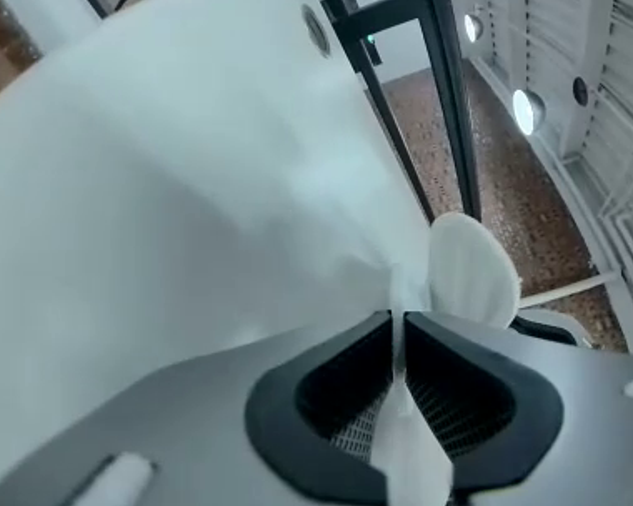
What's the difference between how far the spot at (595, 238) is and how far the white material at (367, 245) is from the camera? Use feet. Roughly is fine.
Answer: Approx. 5ft.
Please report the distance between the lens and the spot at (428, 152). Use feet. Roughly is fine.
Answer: Approx. 12ft.
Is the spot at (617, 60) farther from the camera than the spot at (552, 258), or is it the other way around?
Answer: The spot at (552, 258).
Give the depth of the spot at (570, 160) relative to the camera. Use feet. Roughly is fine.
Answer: Approx. 7ft.
